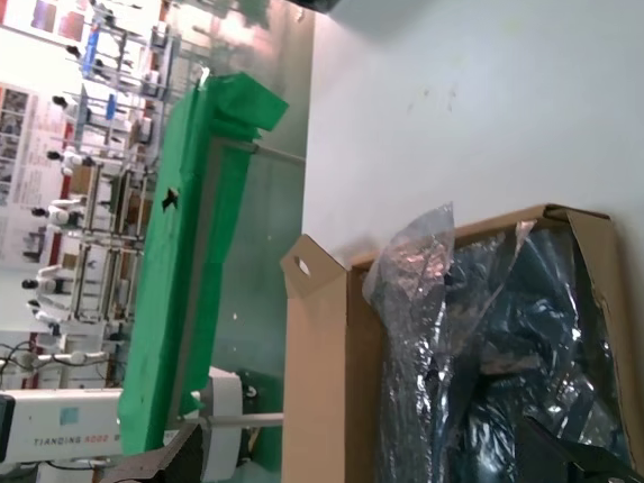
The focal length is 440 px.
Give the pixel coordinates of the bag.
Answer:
(450, 358)

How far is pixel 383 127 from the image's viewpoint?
427 millimetres

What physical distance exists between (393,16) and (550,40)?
20.5 centimetres

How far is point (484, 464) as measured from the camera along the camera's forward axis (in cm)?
24.9

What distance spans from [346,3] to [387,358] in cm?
42.9

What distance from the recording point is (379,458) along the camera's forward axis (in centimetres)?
32.0

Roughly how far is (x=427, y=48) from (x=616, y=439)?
1.063ft

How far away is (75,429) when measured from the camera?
2.04m

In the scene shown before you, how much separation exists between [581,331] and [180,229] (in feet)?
3.52

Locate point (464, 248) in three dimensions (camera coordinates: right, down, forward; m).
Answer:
(0.086, 0.004, 0.266)

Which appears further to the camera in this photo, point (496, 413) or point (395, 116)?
point (395, 116)

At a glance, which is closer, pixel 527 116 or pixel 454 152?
pixel 527 116

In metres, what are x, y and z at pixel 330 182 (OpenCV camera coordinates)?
(0.010, -0.067, 0.499)

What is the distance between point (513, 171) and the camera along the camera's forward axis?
0.943 ft

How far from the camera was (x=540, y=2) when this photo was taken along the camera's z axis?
0.954 feet

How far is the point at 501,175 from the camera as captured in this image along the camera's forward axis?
295 millimetres

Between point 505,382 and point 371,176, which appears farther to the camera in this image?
point 371,176

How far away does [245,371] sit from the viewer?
2.55 meters
